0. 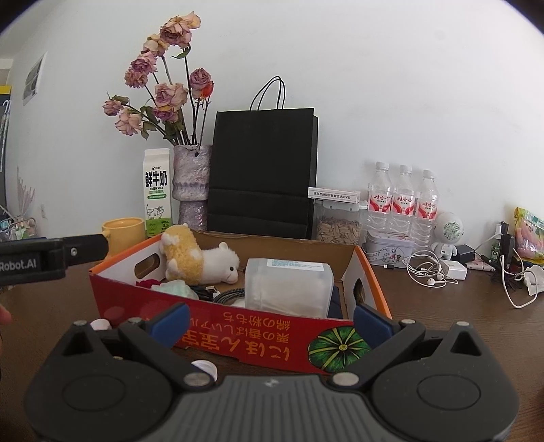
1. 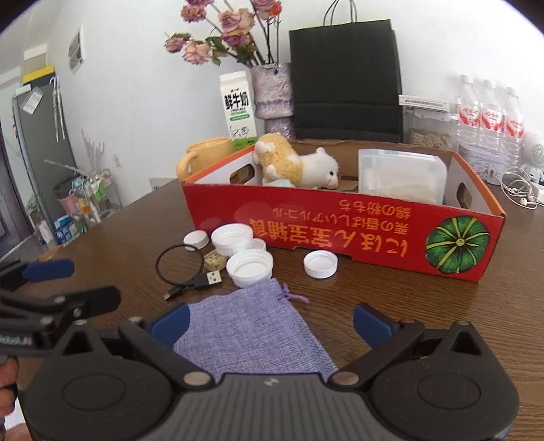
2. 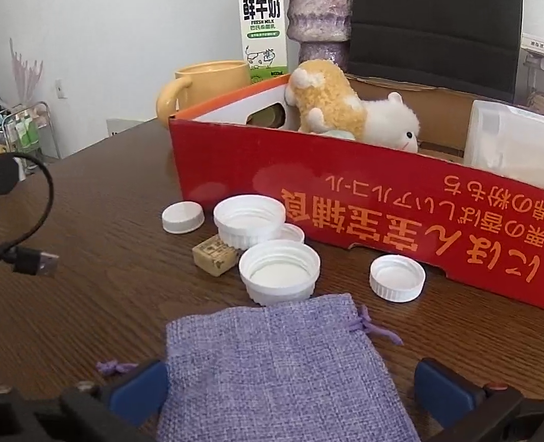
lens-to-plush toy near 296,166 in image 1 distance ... 34 centimetres
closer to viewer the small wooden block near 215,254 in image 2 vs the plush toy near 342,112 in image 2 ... the small wooden block
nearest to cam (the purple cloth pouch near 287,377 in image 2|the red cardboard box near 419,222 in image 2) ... the purple cloth pouch
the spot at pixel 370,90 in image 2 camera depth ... 39 centimetres
